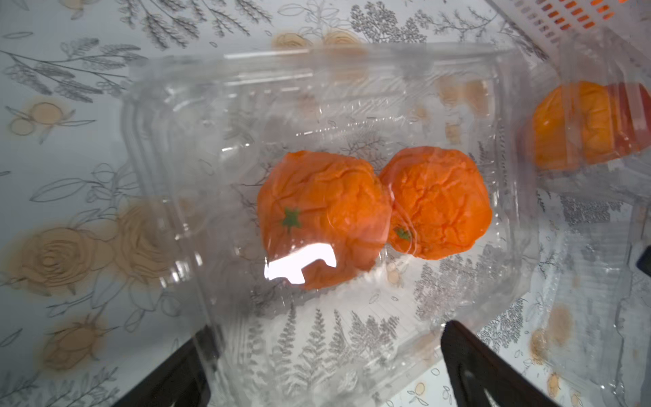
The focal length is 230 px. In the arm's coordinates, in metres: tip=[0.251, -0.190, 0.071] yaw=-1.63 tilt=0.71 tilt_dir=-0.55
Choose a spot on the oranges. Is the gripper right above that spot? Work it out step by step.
Oranges: at (324, 218)
Going straight down, the gripper lands at: (296, 299)
Offset right in the image ≈ 0.000 m
Offset up in the image ≈ 0.045 m
Image right, in the arm's axes = (cos(yaw), sin(yaw)) = (cos(-1.63), sin(-1.63)) = (-0.059, -0.998)
Image up, in the arm's axes = (-sin(yaw), cos(yaw)) = (0.998, -0.059)
Move = offset right × image right + offset up × image up = 0.000 × (-0.059, -0.998) + 0.045 × (0.998, -0.059) = (0.045, -0.003) m
Goal = tip + move = (0.251, -0.190) + (0.045, -0.003) = (0.296, -0.193) m
Length of the move = √(0.045² + (-0.003)²) = 0.045 m
Lined up (within 0.02 m)? 0.045 ≥ 0.02, so no
